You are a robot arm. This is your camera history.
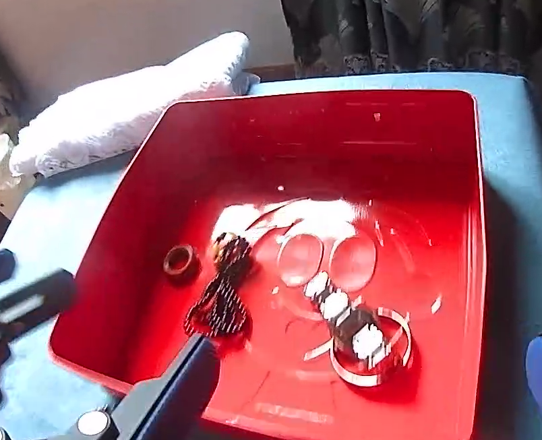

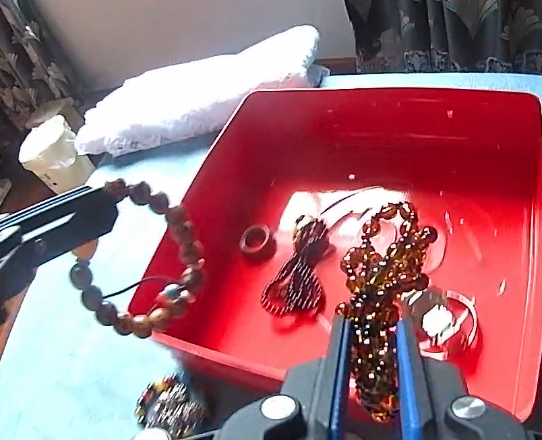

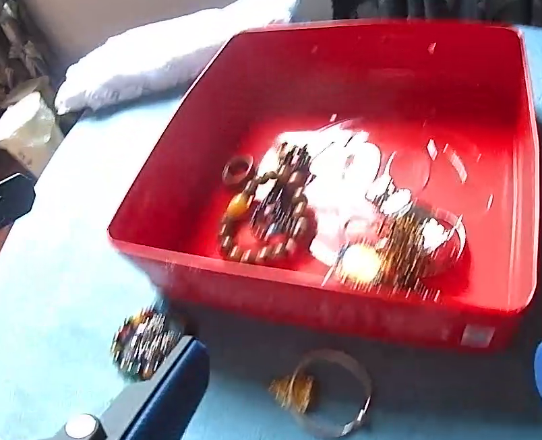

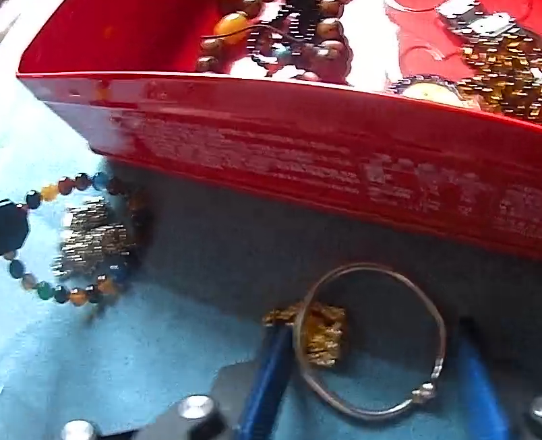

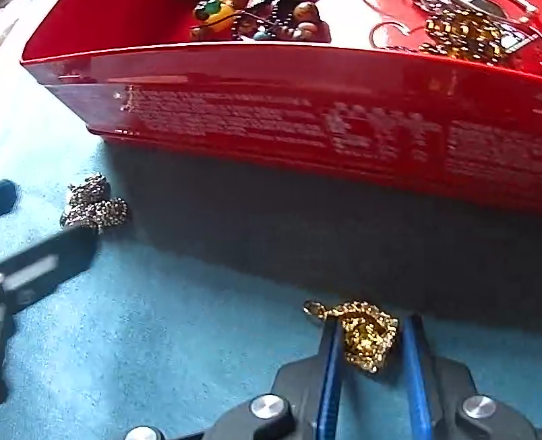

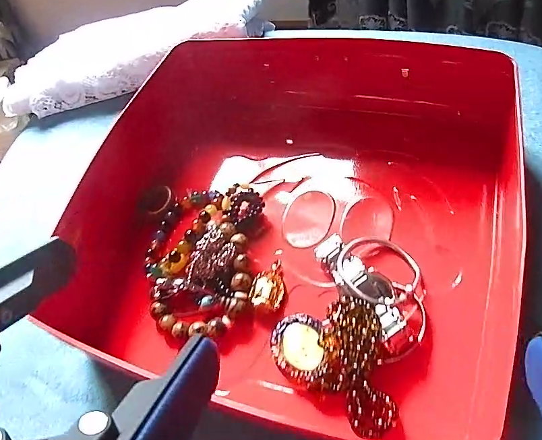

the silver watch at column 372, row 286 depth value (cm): 21.1
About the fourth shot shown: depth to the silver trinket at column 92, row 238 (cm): 16.8
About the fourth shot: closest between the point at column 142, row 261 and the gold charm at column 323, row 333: gold charm at column 323, row 333
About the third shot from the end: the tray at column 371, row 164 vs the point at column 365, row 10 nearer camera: tray at column 371, row 164
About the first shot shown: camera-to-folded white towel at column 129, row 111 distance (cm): 41.7
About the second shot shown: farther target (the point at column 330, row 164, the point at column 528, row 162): point at column 330, row 164
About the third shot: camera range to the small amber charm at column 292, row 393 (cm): 22.3
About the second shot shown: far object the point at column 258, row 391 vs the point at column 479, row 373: point at column 258, row 391
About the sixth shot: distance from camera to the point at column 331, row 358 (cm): 19.6
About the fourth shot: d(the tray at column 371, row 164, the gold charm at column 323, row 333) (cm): 5.5
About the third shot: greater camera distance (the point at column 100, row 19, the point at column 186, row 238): point at column 100, row 19
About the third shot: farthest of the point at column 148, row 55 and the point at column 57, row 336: point at column 148, row 55
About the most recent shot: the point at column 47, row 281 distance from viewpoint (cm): 13.0
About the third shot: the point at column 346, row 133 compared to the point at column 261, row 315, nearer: point at column 261, row 315
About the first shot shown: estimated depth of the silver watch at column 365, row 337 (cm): 22.7
